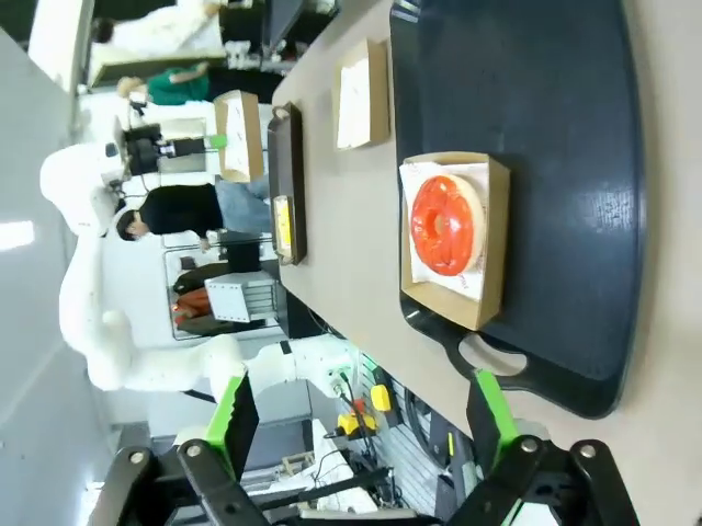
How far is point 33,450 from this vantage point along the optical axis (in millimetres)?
2029

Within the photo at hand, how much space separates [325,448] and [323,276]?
687 millimetres

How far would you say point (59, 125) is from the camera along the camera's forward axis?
9.894ft

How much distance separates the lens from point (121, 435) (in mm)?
3665

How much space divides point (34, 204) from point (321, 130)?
3.239 metres

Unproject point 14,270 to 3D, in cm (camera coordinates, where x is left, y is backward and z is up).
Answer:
(252.8, -221.4, 1.8)

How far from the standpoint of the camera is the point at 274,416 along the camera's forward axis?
4.666 meters

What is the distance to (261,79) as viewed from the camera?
262.7 cm

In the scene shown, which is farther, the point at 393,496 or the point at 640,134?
the point at 393,496

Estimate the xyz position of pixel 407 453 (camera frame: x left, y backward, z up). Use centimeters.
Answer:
(-12.5, -83.3, -40.9)

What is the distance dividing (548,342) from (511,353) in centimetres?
4.4

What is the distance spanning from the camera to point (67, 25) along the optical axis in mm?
2731

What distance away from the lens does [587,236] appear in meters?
0.243

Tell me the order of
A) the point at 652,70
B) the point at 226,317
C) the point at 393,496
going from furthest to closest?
the point at 226,317, the point at 393,496, the point at 652,70

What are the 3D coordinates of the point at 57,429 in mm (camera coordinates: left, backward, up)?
(2464, -2492, -1310)

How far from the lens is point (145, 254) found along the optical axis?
3.858m

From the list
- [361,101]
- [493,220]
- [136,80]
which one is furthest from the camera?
[136,80]

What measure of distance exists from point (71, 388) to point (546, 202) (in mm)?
4027

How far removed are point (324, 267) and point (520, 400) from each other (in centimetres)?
54.0

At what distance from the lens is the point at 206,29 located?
183.1 centimetres

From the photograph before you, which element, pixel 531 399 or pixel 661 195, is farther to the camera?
pixel 531 399

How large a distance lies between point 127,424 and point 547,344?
15.502 ft

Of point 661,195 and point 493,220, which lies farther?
point 493,220
